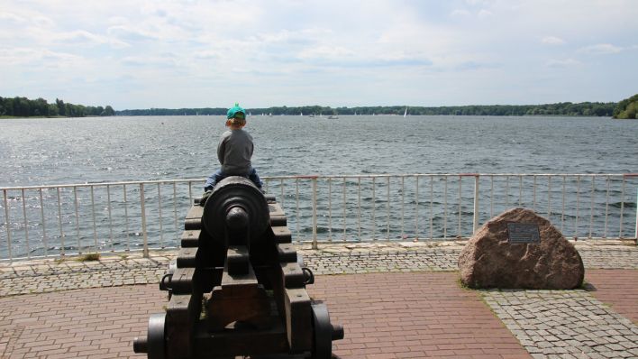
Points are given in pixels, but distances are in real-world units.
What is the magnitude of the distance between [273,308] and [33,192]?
29.3 m

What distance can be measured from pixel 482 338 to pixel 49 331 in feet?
15.4

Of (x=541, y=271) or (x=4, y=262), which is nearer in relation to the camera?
(x=541, y=271)

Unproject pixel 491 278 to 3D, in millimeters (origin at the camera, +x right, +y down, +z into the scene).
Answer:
(2321, 1327, 7605)

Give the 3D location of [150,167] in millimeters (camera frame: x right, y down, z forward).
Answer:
(-12818, -928, 43125)

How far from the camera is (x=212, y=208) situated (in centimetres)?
491

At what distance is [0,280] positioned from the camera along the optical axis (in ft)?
26.1

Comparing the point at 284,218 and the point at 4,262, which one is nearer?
the point at 284,218

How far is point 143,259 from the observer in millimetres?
8977

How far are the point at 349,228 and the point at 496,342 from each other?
13165mm

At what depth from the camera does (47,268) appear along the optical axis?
8461 mm

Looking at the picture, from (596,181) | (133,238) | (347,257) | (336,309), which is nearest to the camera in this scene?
(336,309)

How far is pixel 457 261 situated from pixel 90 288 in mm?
5374

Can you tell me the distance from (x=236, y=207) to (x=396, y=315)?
110 inches

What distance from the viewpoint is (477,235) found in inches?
308

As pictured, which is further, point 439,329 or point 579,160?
point 579,160

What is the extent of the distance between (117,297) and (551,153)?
172ft

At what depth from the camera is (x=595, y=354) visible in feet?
18.5

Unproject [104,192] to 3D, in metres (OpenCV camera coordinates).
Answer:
(-10.93, 0.67, 28.88)

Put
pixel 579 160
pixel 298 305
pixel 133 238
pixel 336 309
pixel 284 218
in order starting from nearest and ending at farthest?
1. pixel 298 305
2. pixel 284 218
3. pixel 336 309
4. pixel 133 238
5. pixel 579 160

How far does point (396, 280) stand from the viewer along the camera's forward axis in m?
7.85

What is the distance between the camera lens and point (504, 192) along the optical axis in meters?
27.2

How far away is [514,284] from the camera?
760cm
